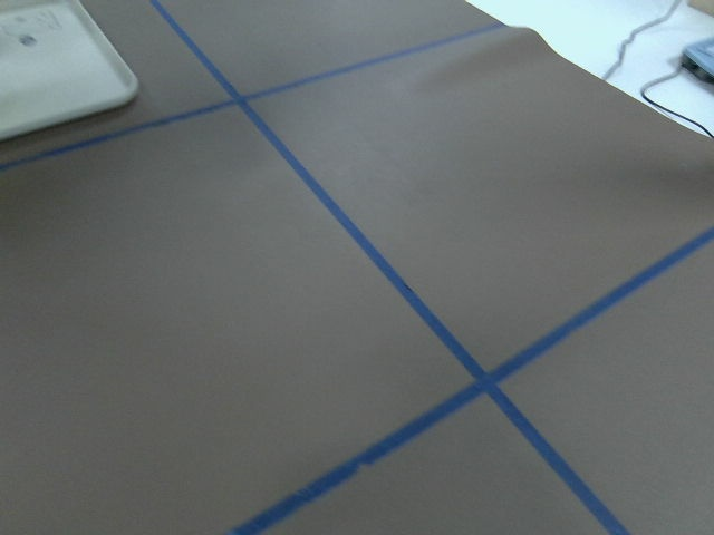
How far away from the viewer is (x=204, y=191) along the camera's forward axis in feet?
1.532

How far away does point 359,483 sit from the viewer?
304 millimetres

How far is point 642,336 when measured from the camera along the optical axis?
1.247 feet

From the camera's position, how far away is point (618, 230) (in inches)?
17.86

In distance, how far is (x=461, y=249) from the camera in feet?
1.414

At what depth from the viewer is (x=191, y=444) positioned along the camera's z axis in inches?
12.40

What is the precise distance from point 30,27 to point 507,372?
70.9 centimetres

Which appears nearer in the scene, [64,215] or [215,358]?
[215,358]

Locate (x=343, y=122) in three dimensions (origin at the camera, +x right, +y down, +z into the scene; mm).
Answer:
(-16, -153, 548)

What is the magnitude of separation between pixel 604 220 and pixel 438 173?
0.154m

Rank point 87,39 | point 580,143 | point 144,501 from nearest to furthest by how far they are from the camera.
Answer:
point 144,501 < point 580,143 < point 87,39

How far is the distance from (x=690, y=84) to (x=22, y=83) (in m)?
0.949

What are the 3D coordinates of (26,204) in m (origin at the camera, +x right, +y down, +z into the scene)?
(-0.287, -0.053, 0.445)

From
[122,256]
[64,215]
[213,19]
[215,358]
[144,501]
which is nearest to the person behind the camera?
[144,501]

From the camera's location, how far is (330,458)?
0.312m

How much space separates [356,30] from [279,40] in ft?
0.344

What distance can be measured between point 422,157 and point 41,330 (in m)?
0.357

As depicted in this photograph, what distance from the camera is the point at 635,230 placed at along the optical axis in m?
0.454

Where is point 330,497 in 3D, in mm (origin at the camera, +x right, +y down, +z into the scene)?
(-16, 134, 297)

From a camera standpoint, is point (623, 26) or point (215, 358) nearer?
point (215, 358)

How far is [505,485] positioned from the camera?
0.306 m

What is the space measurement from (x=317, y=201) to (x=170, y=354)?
0.186 meters
